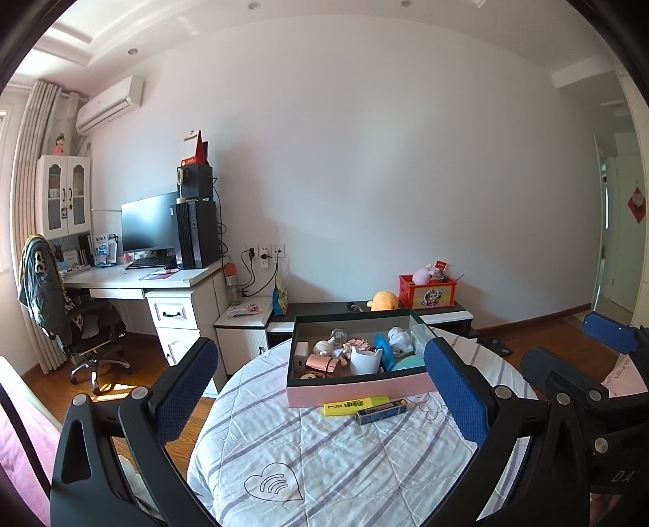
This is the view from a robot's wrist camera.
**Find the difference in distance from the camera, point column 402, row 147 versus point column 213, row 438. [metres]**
1.15

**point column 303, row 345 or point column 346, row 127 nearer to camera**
point column 303, row 345

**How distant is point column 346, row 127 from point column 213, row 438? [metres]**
1.63

